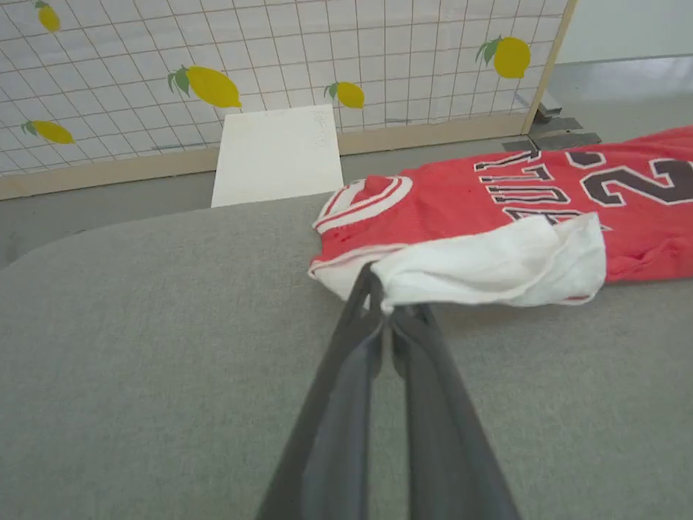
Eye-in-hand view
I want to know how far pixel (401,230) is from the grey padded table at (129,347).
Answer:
0.19 metres
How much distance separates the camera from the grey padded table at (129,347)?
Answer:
0.23 metres
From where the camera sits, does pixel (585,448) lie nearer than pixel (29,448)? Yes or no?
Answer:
yes
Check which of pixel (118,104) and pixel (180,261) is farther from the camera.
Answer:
pixel (118,104)
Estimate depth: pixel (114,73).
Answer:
0.64 metres
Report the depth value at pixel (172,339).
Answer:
0.23 metres
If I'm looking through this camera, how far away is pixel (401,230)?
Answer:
0.25 metres
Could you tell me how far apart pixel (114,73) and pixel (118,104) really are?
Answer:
0.07 metres
